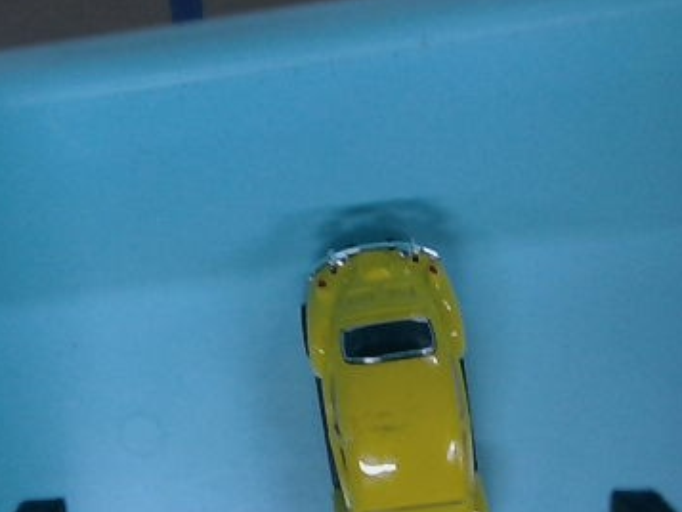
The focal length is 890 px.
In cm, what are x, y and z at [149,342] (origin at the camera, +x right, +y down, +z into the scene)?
(-6.1, 2.8, 28.3)

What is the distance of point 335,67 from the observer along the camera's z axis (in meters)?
0.27

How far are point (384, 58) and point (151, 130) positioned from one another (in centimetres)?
7.4

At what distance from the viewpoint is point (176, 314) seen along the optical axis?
11.07 inches

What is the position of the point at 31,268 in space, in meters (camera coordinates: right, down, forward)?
(-0.098, 0.004, 0.277)

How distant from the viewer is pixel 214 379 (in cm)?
28.6

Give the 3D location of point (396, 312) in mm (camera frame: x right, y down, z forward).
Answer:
(15, 16, 252)

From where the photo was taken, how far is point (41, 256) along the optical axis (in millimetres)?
276

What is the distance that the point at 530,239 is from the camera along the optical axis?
279 millimetres

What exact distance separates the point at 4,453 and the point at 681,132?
23.6 cm

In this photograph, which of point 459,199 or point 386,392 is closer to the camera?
point 386,392

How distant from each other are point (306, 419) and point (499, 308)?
0.07 m

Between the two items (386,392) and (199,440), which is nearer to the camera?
(386,392)

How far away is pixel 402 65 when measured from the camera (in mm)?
266

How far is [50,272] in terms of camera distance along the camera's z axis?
277 millimetres

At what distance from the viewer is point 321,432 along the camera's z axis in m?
0.29

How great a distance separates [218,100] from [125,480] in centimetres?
12.8

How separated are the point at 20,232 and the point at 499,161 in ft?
0.49

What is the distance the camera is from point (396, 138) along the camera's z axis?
271 mm

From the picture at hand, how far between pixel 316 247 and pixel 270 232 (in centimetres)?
1.5
